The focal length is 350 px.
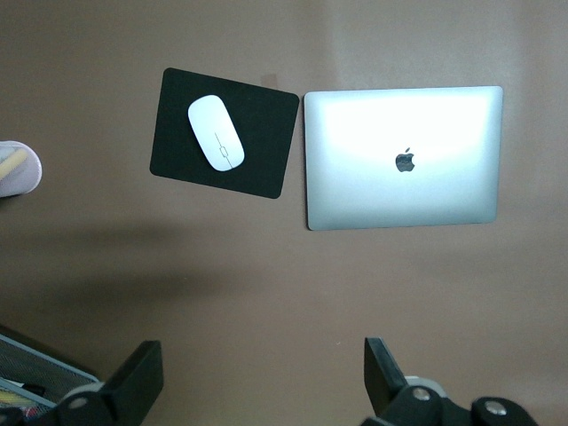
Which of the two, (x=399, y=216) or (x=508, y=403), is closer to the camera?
(x=508, y=403)

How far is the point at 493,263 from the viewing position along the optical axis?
0.566m

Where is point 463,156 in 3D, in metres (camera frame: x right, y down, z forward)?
(0.274, -0.093, 0.530)

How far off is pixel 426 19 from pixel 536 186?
31.4 centimetres

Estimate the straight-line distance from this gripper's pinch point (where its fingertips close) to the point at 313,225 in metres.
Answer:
0.387

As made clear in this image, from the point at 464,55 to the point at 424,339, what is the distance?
18.11 inches

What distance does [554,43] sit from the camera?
20.14 inches

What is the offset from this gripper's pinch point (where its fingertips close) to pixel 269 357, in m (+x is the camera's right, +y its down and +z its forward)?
(-0.019, 0.178, 0.422)

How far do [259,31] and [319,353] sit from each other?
0.522m

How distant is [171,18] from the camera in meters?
0.496

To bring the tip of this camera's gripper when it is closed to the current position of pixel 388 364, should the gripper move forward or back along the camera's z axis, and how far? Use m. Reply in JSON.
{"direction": "back", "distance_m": 0.040}

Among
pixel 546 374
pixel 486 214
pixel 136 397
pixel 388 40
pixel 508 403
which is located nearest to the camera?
pixel 508 403

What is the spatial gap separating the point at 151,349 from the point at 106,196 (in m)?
0.466

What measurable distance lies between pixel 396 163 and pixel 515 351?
1.296 feet

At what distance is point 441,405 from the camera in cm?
10.0

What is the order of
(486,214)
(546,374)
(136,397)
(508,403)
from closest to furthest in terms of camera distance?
(508,403) → (136,397) → (486,214) → (546,374)

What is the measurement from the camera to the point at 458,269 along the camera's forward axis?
1.860 feet

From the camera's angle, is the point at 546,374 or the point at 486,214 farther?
the point at 546,374

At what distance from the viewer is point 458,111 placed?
1.705 feet

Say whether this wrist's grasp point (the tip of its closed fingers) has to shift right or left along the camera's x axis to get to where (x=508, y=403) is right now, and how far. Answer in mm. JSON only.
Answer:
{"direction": "right", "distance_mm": 72}

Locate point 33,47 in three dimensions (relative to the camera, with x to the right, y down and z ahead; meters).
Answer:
(-0.370, -0.247, 0.499)

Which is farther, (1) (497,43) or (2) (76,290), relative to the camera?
(2) (76,290)

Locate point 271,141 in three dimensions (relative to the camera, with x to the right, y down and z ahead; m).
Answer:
(-0.024, -0.115, 0.527)

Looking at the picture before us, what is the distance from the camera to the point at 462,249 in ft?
1.842

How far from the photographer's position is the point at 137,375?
0.125 meters

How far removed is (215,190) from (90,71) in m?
0.253

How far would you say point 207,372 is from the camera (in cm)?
58.9
